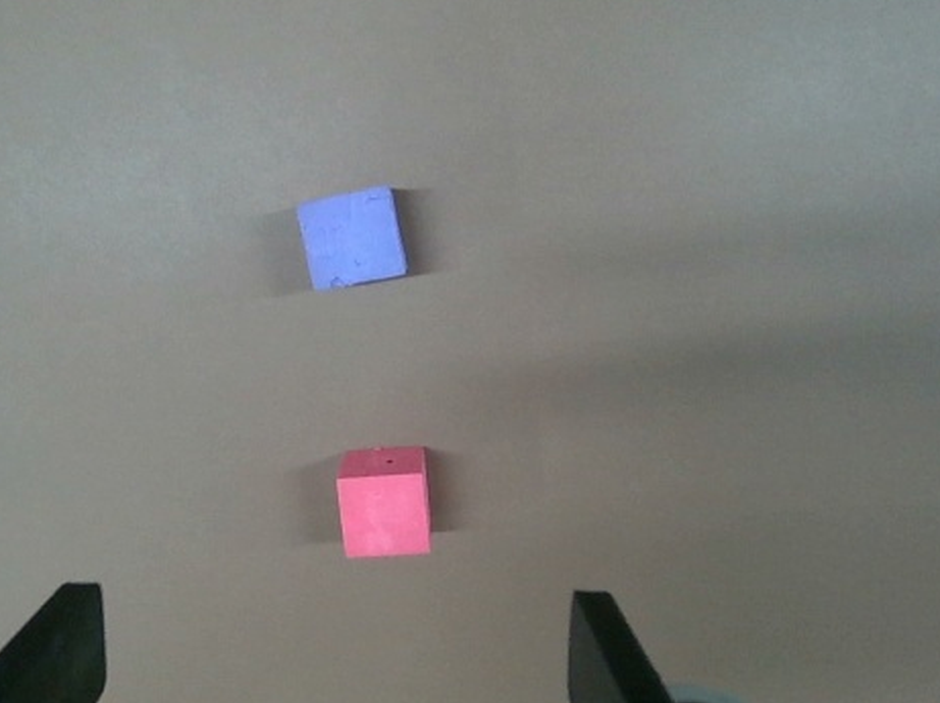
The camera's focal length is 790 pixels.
For the fingertips to be even with the pinkish-red block near column 384, row 479, the arm must advance 37.8 cm.
The straight-line distance between the gripper tips and the purple-blue block near column 351, row 231 is 37.6 cm.
